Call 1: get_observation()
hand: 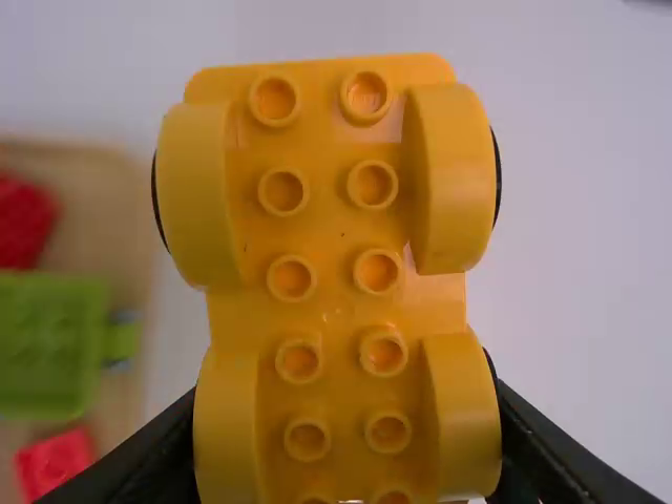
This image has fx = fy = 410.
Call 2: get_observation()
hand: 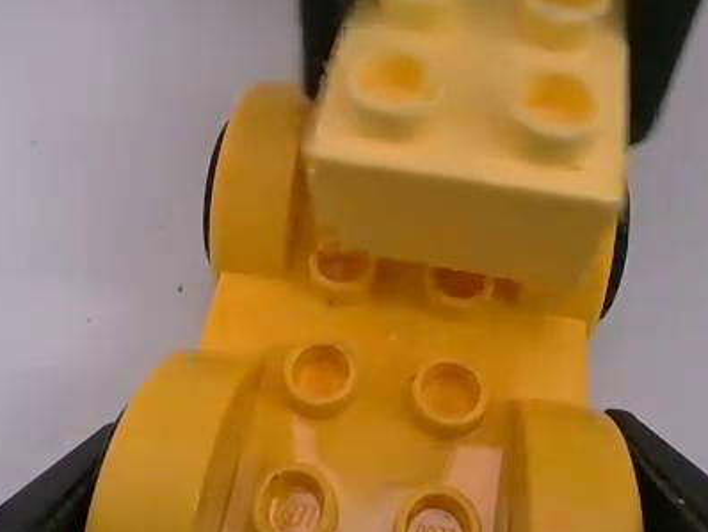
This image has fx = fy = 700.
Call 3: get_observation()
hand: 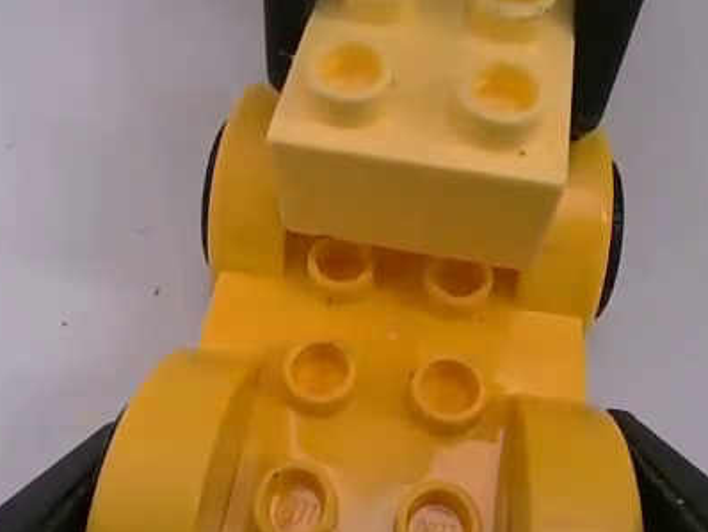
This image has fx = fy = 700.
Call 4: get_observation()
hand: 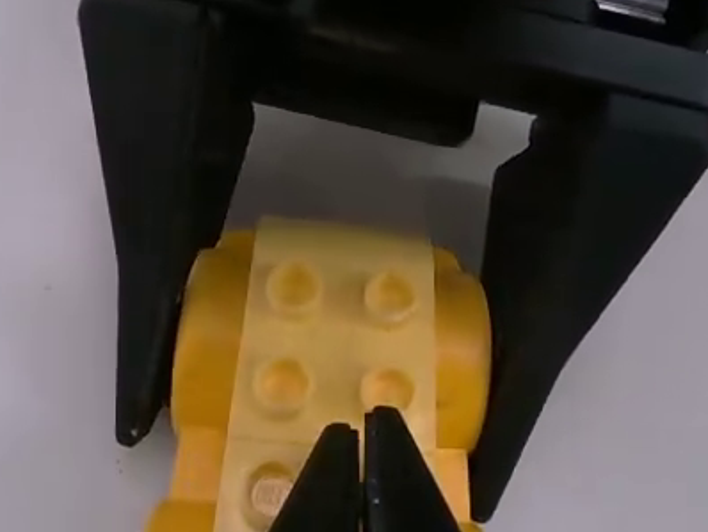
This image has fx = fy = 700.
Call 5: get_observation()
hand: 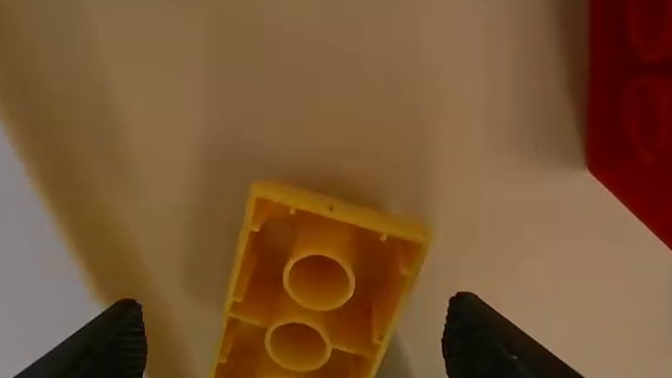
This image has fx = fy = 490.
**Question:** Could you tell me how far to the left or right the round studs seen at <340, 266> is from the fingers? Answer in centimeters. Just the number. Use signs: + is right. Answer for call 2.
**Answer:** -0.3

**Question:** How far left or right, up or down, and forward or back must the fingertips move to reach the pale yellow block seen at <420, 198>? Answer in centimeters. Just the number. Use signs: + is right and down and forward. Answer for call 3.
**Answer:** 0.7, -3.9, 0.1

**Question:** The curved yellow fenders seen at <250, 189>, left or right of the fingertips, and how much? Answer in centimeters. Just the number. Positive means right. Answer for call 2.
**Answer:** -1.5

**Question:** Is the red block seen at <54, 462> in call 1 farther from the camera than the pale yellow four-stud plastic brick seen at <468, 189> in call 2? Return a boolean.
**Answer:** true

